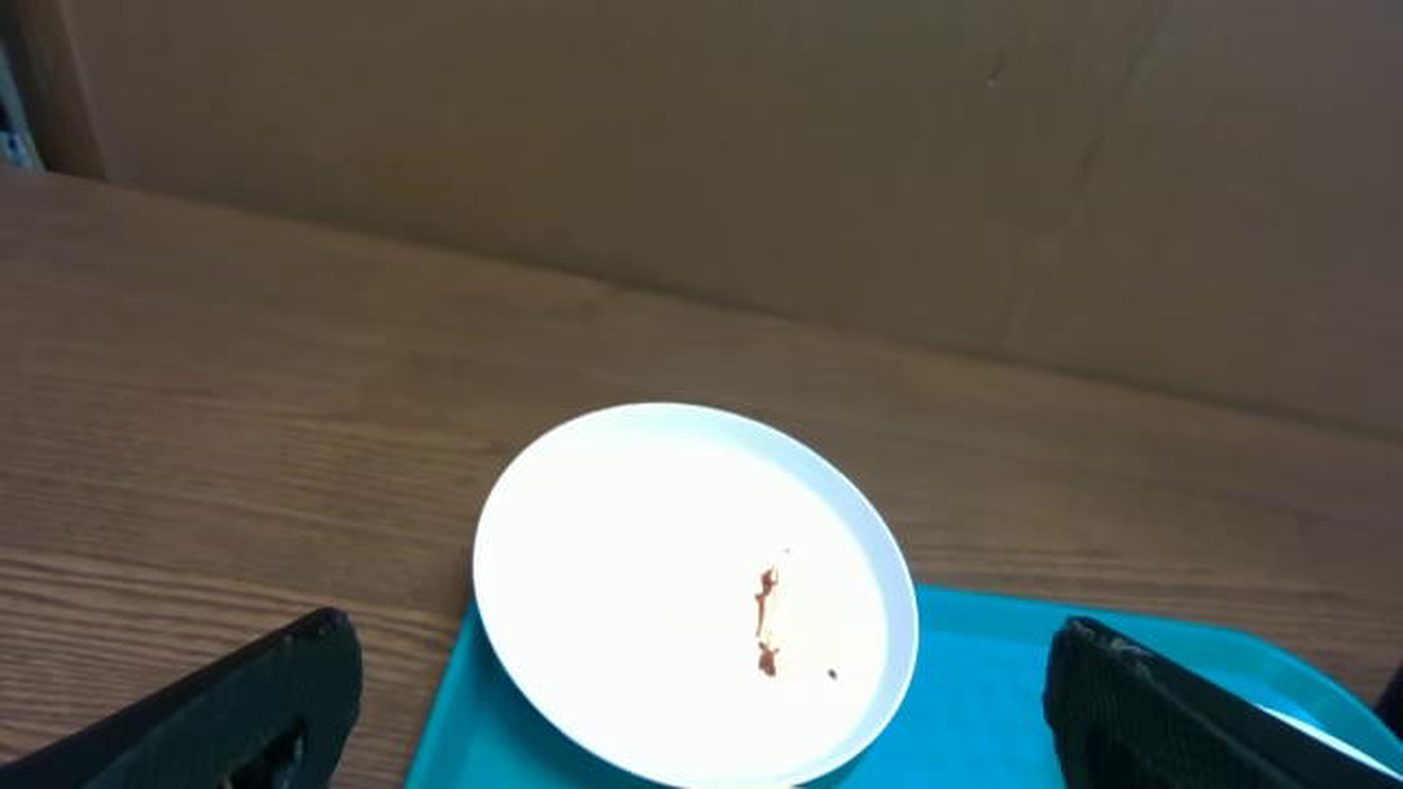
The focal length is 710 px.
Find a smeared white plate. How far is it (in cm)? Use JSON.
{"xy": [665, 500], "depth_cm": 34.1}
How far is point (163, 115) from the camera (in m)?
0.556
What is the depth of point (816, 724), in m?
0.271
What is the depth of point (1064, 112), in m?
0.526
